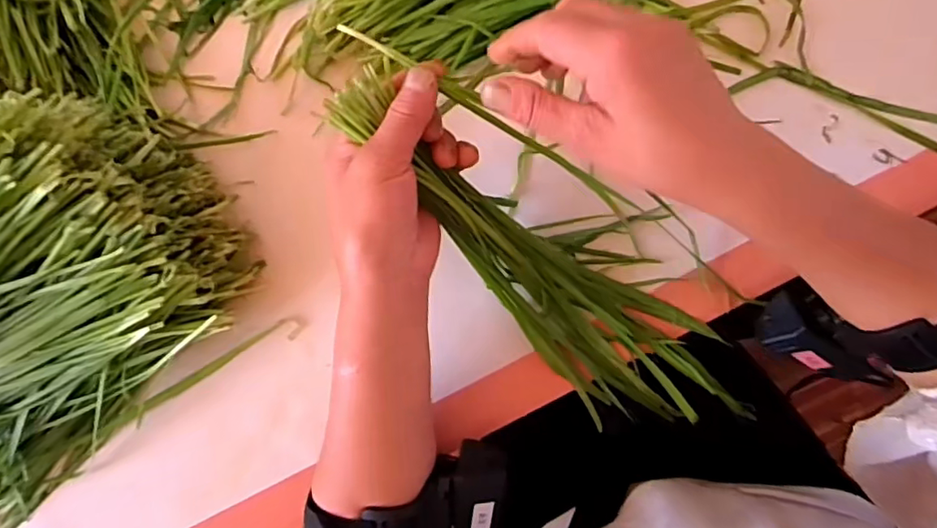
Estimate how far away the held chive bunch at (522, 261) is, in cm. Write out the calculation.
Endpoints: (336, 94), (750, 417)
Physical size ≈ 32.6 cm
Size in pixels = √((750 − 336)² + (417 − 94)²) = 525 px
Focal length ≈ 580 px
Depth = focal length × physical size / size in pixels = 580 × 32.6 / 525 = 36.0 cm
